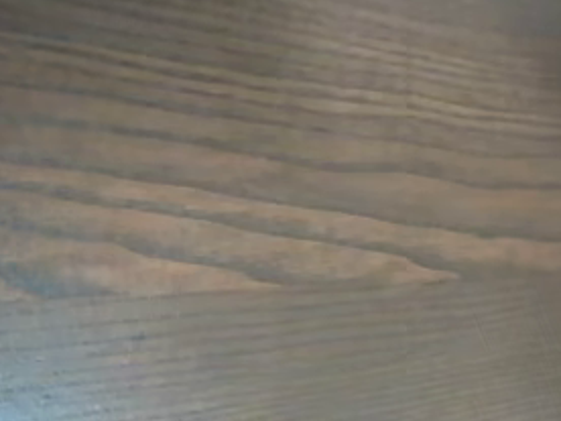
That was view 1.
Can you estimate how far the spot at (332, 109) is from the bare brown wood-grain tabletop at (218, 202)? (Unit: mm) Around 71 millimetres.
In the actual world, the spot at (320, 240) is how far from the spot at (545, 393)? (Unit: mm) ~169 millimetres
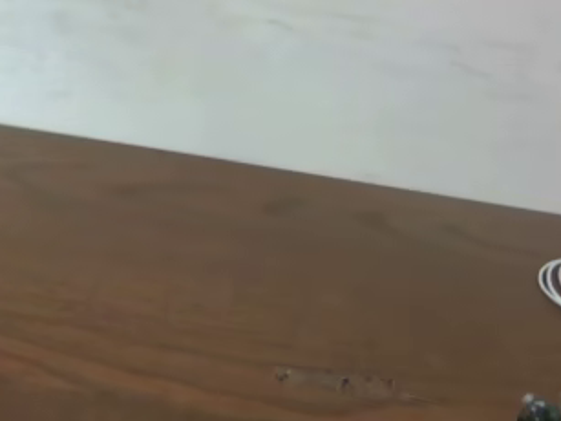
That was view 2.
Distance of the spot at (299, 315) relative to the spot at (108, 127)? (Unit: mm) I get 320 millimetres.
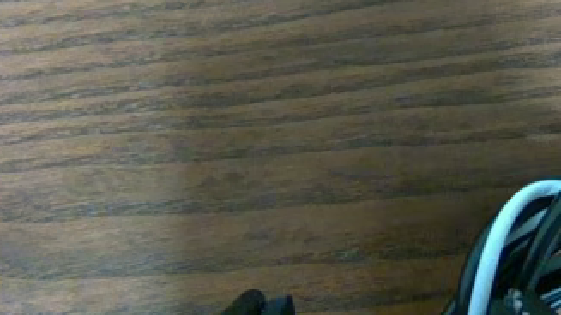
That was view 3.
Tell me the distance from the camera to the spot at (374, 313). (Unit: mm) Its depth is about 119 millimetres.
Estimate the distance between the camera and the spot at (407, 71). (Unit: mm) It's about 119 millimetres away.
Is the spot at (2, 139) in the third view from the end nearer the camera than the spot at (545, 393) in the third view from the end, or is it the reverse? The nearer one is the spot at (2, 139) in the third view from the end.
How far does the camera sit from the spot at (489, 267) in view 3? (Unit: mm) The camera is 93 millimetres from the spot at (489, 267) in view 3.
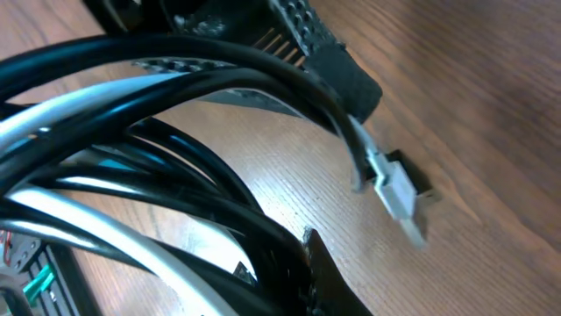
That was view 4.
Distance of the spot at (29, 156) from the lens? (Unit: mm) Somewhere near 64 millimetres.
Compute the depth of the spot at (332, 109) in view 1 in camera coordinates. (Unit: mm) The depth is 303 millimetres.
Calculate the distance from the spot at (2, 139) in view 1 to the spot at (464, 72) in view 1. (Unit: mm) Roughly 220 millimetres.
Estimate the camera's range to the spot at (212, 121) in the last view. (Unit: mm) I'd estimate 326 millimetres.
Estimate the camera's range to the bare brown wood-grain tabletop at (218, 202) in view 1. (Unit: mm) 275 millimetres from the camera.
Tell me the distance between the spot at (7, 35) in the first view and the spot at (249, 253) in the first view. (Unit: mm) ~118 millimetres
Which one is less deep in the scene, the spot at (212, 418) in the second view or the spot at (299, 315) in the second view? That would be the spot at (212, 418) in the second view.
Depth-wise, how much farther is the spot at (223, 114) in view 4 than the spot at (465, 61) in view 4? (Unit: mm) 84 millimetres, approximately.
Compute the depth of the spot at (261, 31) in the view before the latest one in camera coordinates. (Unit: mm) Depth: 125 millimetres.
